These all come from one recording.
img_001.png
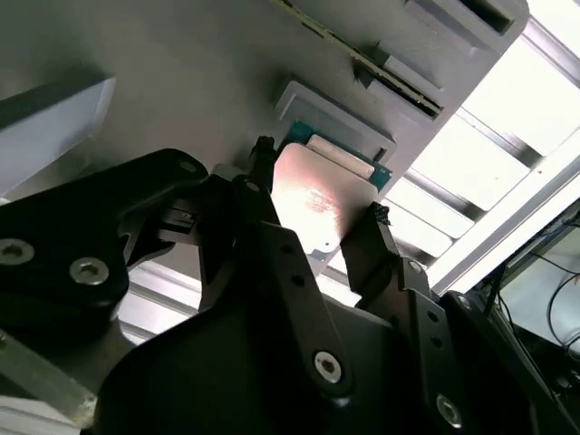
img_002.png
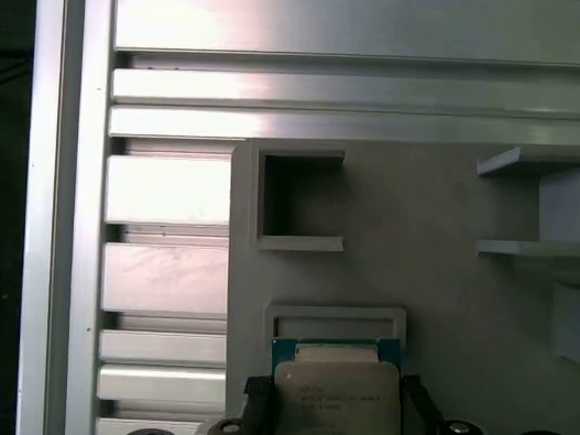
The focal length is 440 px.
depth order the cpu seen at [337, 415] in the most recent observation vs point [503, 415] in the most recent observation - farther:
point [503, 415] in the most recent observation
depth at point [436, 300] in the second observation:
186 millimeters
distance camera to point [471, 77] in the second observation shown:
195 millimeters
